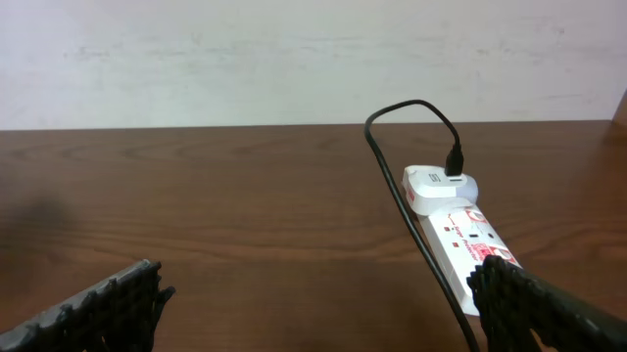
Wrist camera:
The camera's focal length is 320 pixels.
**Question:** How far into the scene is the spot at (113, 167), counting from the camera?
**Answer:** Looks like 50.5 centimetres.

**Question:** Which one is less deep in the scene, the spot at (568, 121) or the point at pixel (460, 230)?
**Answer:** It looks like the point at pixel (460, 230) is nearer.

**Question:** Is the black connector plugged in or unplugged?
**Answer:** Plugged in

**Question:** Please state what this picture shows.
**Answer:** The picture shows a small white device with a black cable attached, resting by a white block with red markings on a brown wood-grain surface, with two dark gripper fingers in the foreground.

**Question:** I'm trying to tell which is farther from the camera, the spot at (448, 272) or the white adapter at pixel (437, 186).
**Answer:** Farther: the white adapter at pixel (437, 186)

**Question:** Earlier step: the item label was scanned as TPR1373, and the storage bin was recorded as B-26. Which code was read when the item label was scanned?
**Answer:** TPR1373

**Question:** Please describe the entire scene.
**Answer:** A brown wood-grain surface extends back to a pale, whitish wall. On the right side, a white device connected to a black cable sits at the end of a white block bearing red markings. Two dark, ridged gripper fingers enter from the lower left and lower right, and the surface between them is largely empty.

